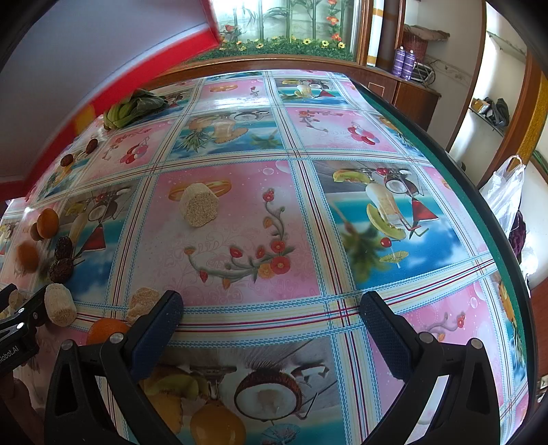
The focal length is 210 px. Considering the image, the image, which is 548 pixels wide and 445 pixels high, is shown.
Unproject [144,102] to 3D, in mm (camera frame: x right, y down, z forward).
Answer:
(-208, -212, 251)

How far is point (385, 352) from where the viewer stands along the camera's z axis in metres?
0.073

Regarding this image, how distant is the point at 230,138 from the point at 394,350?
0.755 ft

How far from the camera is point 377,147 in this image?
0.695 feet

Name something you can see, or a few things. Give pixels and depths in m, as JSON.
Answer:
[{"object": "table", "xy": [445, 192], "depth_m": 0.172}]

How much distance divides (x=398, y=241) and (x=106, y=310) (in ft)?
0.685

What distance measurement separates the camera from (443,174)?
7.59 inches

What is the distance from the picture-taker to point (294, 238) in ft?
0.446

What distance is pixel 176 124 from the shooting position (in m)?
0.247

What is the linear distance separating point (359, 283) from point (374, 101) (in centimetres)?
39.6

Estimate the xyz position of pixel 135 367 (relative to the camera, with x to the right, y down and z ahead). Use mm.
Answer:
(-50, 49, 53)

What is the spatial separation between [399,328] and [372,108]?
37.7 cm

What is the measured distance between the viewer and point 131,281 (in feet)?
0.374

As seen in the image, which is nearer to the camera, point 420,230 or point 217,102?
point 420,230

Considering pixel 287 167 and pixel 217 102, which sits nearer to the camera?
pixel 287 167

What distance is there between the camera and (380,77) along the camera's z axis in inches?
33.51

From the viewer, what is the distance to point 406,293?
111mm

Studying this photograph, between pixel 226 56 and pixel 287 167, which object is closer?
pixel 287 167
